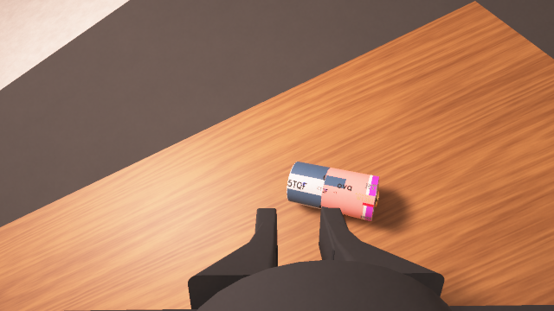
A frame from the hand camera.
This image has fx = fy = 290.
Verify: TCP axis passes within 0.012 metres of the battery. No
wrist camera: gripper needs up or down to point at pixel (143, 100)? Up
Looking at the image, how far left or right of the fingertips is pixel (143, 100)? 0.132 metres left
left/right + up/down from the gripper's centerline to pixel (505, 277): 0.107 metres right, then 0.042 metres down
